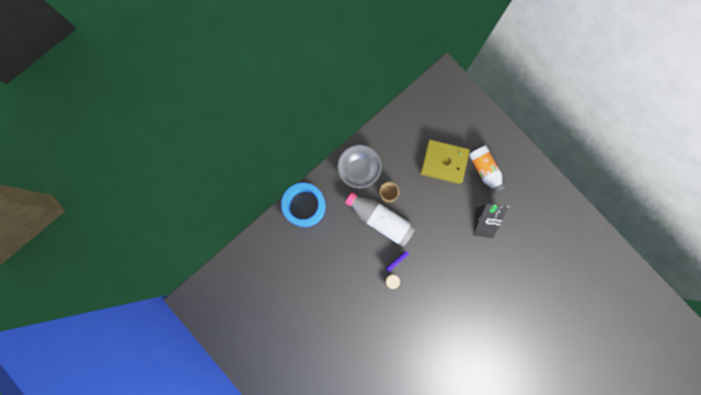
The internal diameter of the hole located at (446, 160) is 0.9 inches.
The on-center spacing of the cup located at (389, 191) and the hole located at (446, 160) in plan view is 6.3 inches.
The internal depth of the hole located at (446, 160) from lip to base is 0.4 inches.
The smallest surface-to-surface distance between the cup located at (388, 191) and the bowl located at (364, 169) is 0.8 inches.
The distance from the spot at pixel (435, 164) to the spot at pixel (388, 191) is 5.3 inches.
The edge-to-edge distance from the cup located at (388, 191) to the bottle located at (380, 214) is 0.6 inches.
